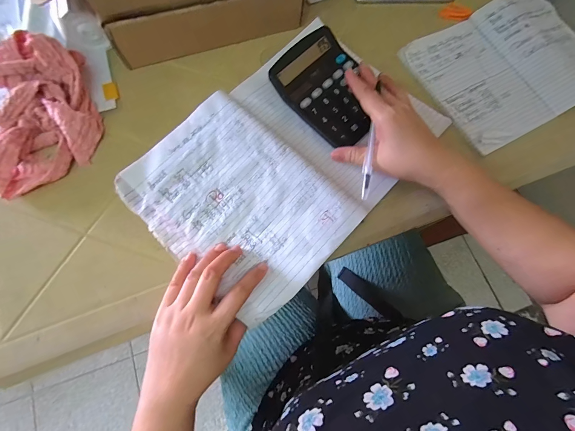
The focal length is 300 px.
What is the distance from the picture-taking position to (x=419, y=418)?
0.200m

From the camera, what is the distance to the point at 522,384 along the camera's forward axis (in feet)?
0.644

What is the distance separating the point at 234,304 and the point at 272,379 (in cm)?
20.2

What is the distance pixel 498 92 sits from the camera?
42.2cm

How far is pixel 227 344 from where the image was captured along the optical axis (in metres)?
0.324

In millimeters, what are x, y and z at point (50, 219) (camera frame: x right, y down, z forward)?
(-282, 5, 357)

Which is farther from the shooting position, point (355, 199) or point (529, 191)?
point (529, 191)

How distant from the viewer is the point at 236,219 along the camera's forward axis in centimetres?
35.8

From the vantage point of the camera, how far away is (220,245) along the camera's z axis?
34.0 cm

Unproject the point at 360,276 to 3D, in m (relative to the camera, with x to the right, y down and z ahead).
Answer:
(0.129, 0.107, 0.528)

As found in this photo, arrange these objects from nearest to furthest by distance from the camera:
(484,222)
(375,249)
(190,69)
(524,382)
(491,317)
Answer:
(524,382)
(491,317)
(484,222)
(190,69)
(375,249)

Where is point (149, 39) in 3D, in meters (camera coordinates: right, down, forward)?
(-0.180, -0.231, 0.392)

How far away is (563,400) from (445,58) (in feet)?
1.422

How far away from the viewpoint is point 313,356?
1.348ft

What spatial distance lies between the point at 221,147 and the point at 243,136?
0.100 feet

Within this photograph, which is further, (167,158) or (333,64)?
(333,64)

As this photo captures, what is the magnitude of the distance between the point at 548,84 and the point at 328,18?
32.5cm

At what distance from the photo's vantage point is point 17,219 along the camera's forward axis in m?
0.354

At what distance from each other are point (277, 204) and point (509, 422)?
0.270m

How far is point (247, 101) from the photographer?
1.340ft

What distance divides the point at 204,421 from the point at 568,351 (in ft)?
3.227

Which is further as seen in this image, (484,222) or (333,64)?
(333,64)

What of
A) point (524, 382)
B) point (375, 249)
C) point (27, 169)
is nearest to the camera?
point (524, 382)
